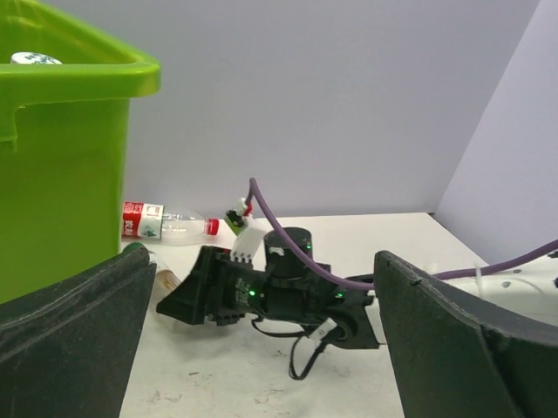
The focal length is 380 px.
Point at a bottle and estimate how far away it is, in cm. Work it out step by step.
Location: (173, 225)
Endpoints: (166, 243), (172, 207)
Size in the image = √((172 - 166)² + (243 - 207)²) = 36 px
Actual size ≈ 6.8 cm
Distance from the camera = focal length × actual size / size in the image = 380 × 6.8 / 36 = 71.8 cm
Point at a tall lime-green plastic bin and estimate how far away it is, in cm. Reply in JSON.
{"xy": [17, 126], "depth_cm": 22.1}
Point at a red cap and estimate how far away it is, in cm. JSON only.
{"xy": [212, 222], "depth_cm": 71.7}
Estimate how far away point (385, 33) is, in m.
0.717
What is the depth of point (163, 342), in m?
0.519
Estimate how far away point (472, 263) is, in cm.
85.7
